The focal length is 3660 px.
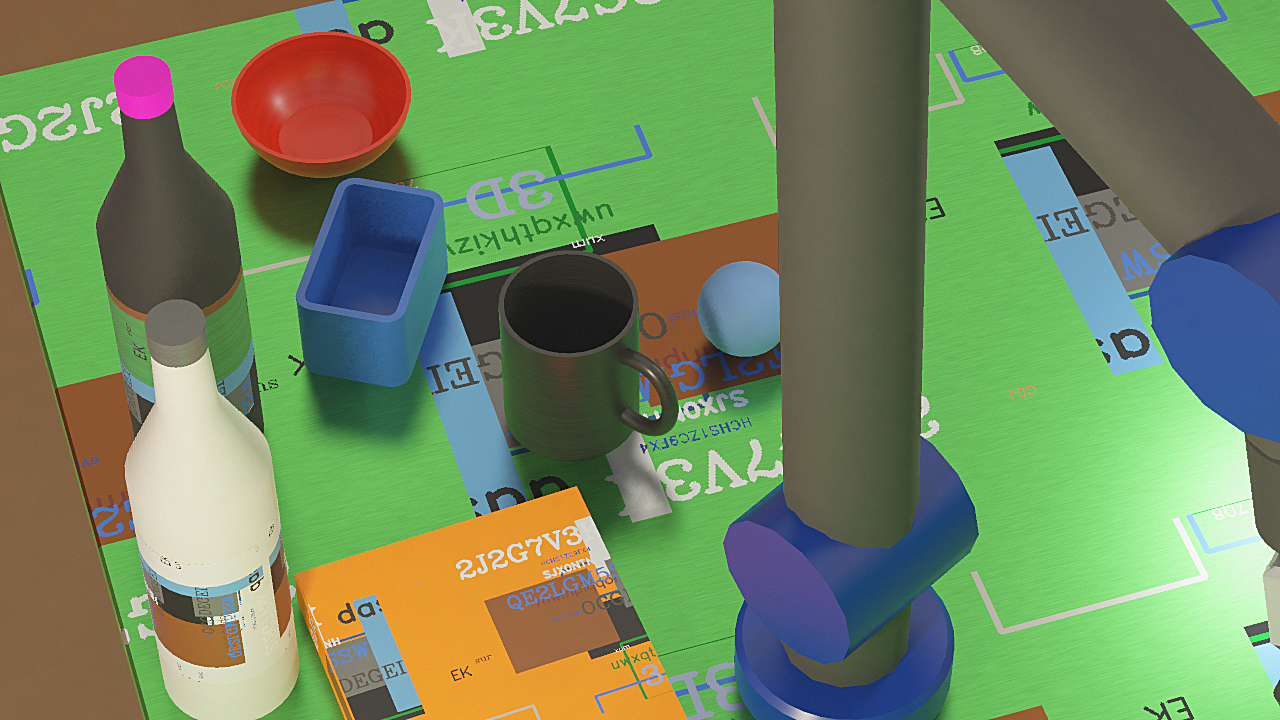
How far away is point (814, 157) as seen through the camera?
1.683 m

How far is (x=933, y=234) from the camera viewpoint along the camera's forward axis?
2.240 meters

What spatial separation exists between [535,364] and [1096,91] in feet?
2.041

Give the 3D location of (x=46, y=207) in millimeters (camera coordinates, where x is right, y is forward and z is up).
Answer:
(-366, 2259, 94)

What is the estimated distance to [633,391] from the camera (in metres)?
2.119

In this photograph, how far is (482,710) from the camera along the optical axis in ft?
6.527

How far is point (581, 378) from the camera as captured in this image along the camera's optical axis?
2.072 metres

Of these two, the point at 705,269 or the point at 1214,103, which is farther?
the point at 705,269

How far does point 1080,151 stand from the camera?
5.033 feet

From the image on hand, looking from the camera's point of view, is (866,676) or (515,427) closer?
(866,676)

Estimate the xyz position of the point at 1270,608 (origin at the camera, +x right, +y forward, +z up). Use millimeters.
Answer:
(276, 1602, -109)

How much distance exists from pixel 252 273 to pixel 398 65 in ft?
0.539

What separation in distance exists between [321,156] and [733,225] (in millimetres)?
262

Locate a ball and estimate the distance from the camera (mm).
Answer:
(741, 309), 2138 mm

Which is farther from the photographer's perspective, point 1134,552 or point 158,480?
point 1134,552

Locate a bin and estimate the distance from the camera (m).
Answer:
[372, 282], 2.215 m

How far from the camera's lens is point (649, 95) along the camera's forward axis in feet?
7.598

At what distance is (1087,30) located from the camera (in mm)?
1507

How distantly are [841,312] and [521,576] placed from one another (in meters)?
0.362
